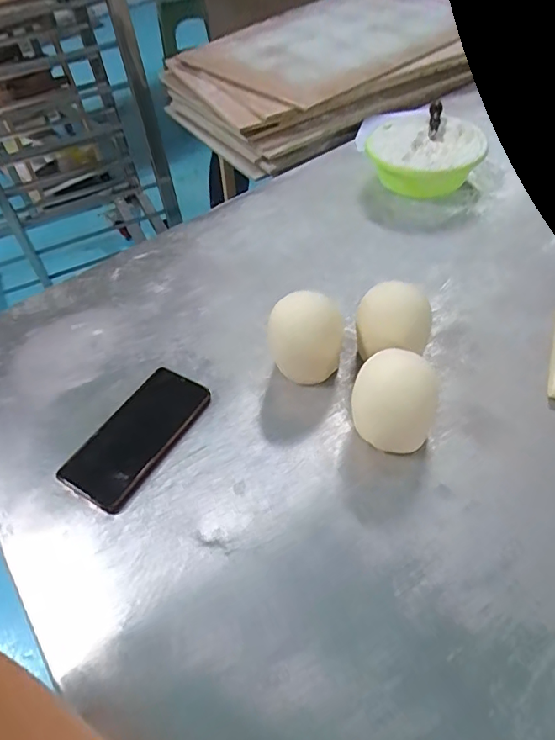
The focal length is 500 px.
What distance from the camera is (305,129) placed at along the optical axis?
35.49 inches

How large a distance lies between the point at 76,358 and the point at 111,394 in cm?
8.0

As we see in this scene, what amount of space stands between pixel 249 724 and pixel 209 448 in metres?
0.23

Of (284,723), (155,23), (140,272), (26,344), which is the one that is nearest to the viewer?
(284,723)

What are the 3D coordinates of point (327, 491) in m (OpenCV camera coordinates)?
(0.046, 0.112, 0.464)

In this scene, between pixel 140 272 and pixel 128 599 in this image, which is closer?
pixel 128 599

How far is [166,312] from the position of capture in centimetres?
64.2

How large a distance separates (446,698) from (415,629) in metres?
0.05

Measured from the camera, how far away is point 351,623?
1.278 feet

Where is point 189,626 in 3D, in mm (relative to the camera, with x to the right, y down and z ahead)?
(-69, 202, 397)

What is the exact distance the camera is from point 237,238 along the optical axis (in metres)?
0.72

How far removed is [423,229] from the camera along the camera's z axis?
0.71 meters

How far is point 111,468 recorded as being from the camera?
0.49 m

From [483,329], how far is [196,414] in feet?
1.11

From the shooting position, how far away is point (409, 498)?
0.45 metres

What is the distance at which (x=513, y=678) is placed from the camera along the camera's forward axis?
358 mm

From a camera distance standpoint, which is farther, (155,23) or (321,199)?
(155,23)

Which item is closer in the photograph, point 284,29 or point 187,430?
point 187,430

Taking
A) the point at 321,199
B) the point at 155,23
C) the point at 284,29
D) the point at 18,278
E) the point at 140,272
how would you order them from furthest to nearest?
1. the point at 155,23
2. the point at 18,278
3. the point at 284,29
4. the point at 321,199
5. the point at 140,272

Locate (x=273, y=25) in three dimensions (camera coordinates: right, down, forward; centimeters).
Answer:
(-0.8, -70.8, 103.7)

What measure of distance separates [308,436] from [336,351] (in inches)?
3.72

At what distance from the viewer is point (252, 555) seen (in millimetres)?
432

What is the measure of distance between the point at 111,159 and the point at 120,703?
78.81 inches
